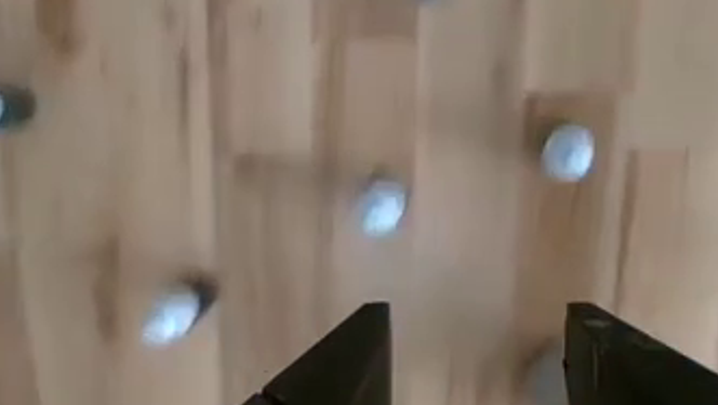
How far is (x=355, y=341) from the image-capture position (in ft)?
0.296

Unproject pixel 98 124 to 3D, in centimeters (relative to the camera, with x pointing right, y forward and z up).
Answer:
(-11.2, 31.1, 3.3)

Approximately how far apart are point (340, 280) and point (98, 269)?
110 millimetres

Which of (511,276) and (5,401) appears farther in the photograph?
(5,401)

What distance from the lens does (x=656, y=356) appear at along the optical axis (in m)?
0.081

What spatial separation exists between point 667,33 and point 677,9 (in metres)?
0.010

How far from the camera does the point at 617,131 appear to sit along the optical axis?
11.15 inches

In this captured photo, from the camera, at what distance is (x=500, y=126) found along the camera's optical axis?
0.948ft

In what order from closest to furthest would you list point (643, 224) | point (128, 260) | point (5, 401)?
point (643, 224), point (128, 260), point (5, 401)

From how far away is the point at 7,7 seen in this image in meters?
0.307

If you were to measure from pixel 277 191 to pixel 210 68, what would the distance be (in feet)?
0.193

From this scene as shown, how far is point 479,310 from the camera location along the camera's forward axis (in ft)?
0.997

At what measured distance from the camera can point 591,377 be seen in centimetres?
8.8

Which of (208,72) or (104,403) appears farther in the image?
(104,403)

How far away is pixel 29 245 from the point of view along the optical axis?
1.068 ft

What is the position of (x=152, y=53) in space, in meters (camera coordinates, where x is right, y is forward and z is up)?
(-0.086, 0.302, 0.063)

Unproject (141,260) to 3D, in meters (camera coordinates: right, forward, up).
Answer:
(-0.096, 0.320, -0.026)

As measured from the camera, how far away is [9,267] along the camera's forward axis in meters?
0.329

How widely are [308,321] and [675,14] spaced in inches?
7.94

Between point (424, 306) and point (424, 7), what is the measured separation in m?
0.127

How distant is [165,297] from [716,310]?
24.3cm

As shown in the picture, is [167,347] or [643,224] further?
[167,347]

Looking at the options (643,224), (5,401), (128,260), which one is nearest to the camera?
(643,224)
